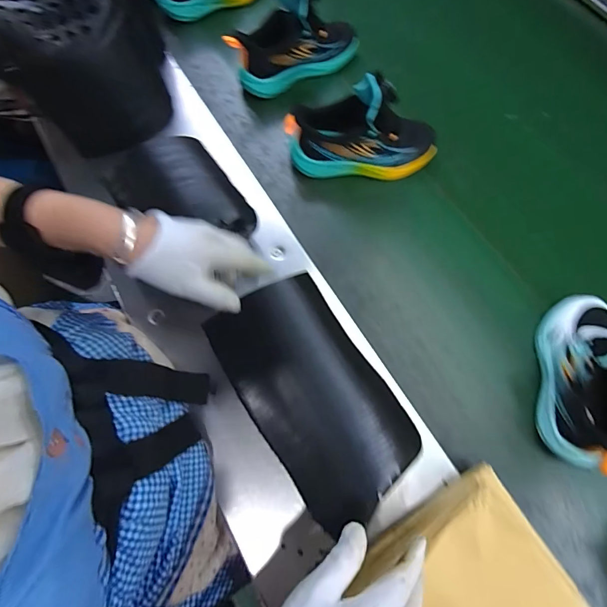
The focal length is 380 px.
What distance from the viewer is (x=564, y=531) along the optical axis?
43.7cm

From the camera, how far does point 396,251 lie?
0.571m

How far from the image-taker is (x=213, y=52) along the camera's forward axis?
666 mm

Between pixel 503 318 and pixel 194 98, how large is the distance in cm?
59.0

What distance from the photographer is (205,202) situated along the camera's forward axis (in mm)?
454

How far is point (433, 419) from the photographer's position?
459mm

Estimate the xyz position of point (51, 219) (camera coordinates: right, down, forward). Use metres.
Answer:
(-0.202, -0.070, 0.313)

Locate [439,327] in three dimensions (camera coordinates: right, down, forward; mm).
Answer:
(194, 31, 539)

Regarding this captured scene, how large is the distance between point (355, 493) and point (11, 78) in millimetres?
595

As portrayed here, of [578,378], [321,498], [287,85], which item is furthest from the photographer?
[287,85]

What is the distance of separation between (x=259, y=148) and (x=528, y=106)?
0.467 m

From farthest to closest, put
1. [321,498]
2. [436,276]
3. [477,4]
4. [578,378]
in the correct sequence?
[477,4]
[436,276]
[578,378]
[321,498]

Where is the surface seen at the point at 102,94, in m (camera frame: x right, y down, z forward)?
(-0.260, -0.273, 0.484)

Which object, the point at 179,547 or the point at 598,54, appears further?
the point at 598,54

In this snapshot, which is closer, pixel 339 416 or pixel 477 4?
pixel 339 416

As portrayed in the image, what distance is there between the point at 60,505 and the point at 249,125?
0.560 meters

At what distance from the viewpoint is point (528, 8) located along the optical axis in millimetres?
699

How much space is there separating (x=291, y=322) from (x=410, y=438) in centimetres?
16.8

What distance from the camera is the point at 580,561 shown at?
42.8 cm

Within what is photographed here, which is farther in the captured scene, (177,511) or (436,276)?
(436,276)

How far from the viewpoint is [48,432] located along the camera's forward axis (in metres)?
0.236

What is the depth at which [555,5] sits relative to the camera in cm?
69.5

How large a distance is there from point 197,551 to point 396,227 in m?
0.469
